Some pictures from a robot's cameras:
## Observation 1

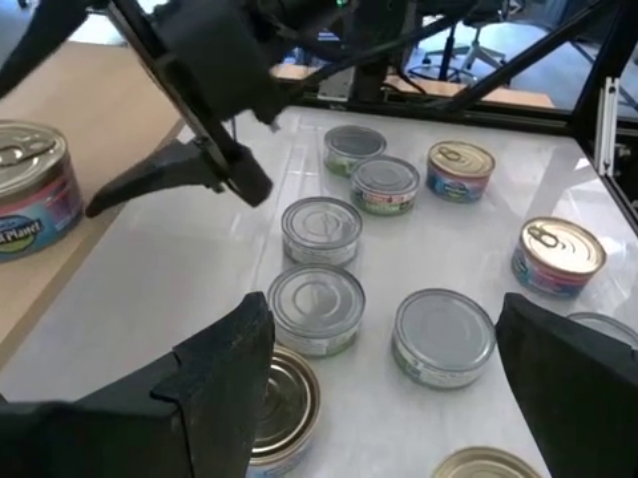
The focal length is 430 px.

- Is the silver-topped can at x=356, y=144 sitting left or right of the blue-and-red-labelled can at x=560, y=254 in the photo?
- Left.
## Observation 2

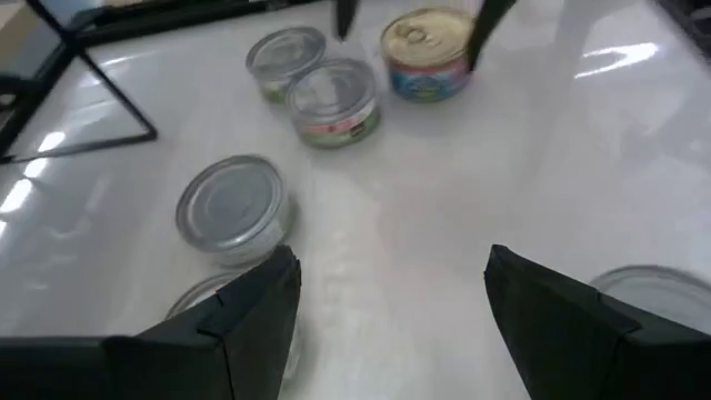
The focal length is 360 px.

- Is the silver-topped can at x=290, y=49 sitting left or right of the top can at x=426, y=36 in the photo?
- Left.
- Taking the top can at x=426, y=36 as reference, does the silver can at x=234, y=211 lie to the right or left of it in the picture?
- Left.
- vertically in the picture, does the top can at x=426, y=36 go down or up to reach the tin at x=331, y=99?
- Down.
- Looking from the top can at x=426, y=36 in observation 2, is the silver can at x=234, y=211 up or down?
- Down.
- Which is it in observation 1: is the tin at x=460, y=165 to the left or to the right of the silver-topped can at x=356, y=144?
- Right.
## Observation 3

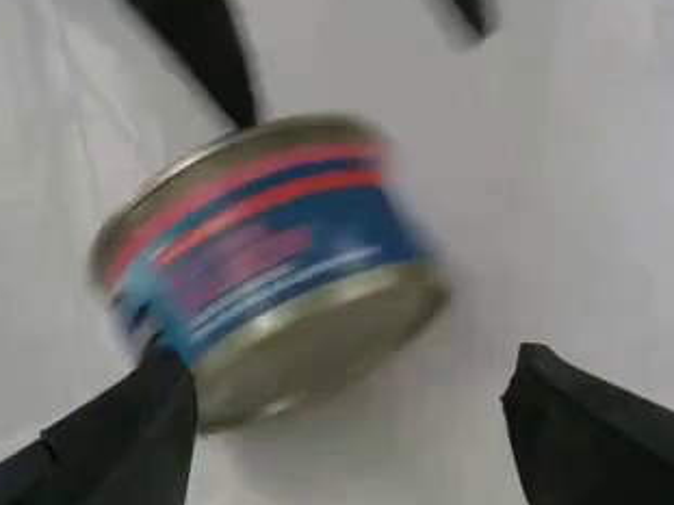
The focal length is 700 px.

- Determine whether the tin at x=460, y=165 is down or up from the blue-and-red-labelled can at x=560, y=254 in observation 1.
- Up.
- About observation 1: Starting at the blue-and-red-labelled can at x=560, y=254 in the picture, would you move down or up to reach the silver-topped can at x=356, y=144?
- Up.
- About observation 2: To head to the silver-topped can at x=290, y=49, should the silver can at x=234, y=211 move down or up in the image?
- Up.
